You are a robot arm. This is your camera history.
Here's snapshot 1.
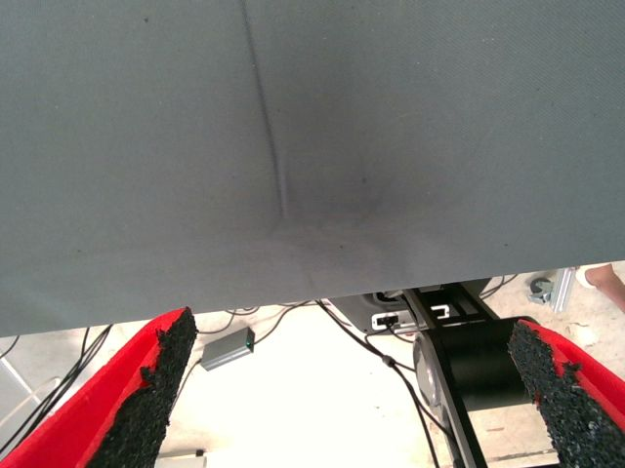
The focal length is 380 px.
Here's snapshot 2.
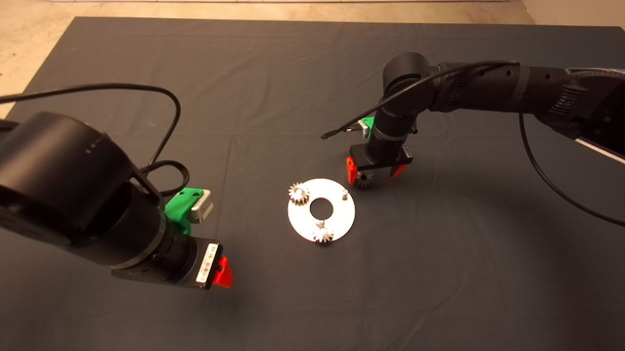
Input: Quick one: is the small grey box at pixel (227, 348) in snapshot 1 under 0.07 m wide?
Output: No
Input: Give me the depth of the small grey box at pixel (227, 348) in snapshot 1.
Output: ~1.42 m
